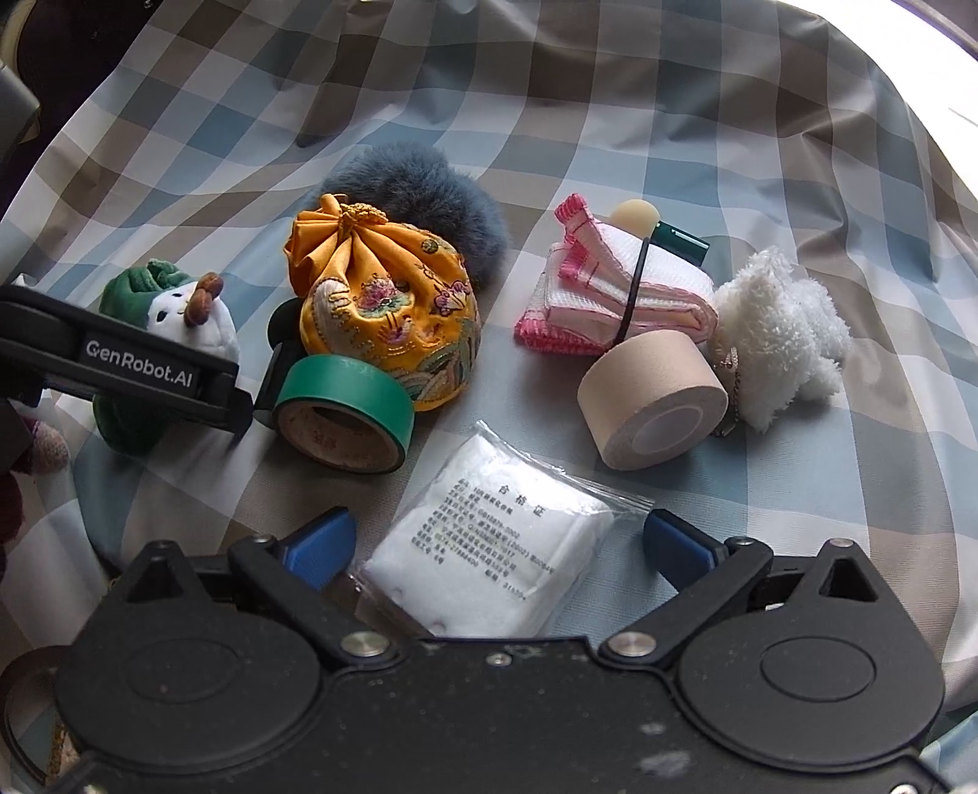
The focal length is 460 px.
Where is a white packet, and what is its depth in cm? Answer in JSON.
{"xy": [497, 541], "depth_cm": 11.9}
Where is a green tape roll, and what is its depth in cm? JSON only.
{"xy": [371, 420], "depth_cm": 13.2}
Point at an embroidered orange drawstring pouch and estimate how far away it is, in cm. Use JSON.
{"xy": [385, 293], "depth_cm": 14.5}
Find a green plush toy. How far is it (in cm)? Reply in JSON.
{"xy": [178, 307], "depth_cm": 14.6}
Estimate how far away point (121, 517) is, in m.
0.154
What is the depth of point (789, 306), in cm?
15.1
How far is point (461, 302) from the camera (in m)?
0.161
